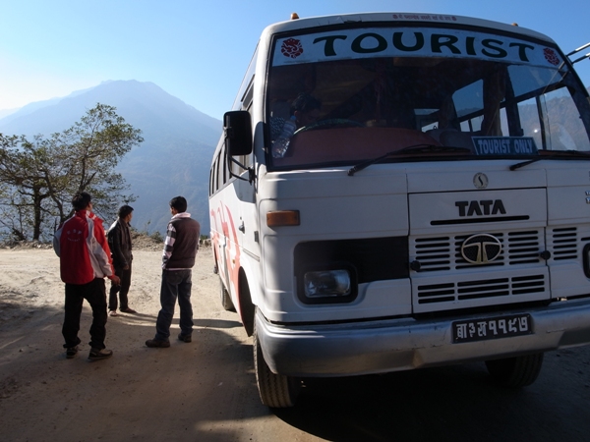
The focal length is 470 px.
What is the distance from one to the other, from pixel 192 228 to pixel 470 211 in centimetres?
404

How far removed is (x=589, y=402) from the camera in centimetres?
383

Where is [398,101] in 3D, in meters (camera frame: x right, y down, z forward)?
(0.77, -0.88, 3.48)

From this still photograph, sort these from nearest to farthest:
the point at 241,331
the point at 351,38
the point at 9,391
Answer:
the point at 351,38
the point at 9,391
the point at 241,331

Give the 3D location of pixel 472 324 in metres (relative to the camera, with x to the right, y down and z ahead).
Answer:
(1.08, 0.63, 2.85)

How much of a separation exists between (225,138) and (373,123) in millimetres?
1055

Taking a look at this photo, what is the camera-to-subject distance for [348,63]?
135 inches

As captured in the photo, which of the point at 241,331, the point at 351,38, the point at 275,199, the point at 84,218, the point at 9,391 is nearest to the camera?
the point at 275,199

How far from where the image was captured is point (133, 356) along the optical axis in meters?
5.75

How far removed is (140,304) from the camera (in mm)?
9203

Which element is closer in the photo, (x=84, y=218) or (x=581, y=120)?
(x=581, y=120)

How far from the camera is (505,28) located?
3.75 meters

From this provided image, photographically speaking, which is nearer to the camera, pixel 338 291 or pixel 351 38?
pixel 338 291

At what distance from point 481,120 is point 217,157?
5.08 m

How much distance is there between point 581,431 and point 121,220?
267 inches

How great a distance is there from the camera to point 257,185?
3.13 metres

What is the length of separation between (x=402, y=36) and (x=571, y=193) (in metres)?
1.63

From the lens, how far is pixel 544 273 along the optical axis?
10.1ft

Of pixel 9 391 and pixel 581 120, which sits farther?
pixel 9 391

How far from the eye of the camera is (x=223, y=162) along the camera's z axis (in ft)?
21.0

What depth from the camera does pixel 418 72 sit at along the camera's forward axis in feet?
11.6

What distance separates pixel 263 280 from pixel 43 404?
8.78 ft

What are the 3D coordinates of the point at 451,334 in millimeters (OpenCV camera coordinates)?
(936, 678, 2809)
